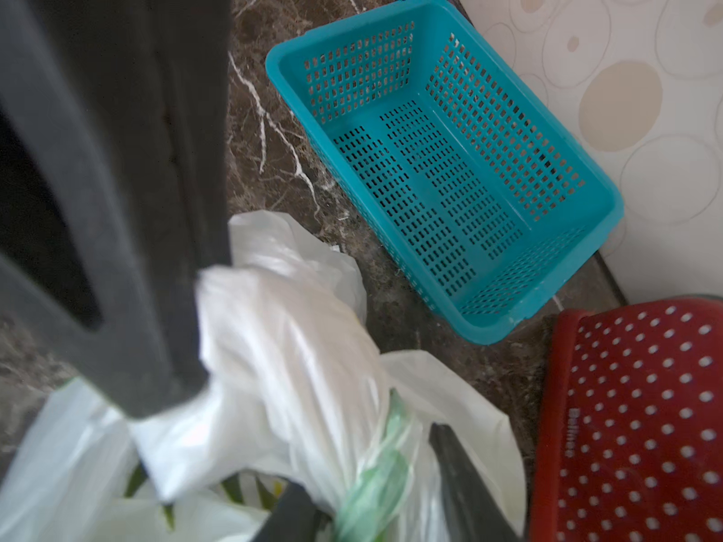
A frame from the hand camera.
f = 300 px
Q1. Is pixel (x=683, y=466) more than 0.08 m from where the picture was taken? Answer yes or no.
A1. yes

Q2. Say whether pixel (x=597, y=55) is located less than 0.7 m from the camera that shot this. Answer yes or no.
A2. yes

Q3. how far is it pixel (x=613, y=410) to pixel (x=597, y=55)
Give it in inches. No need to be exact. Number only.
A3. 17

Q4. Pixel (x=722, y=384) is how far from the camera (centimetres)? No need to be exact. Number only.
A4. 19

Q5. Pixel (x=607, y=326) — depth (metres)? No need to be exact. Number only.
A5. 0.29

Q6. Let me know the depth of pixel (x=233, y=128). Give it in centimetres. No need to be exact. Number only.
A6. 41

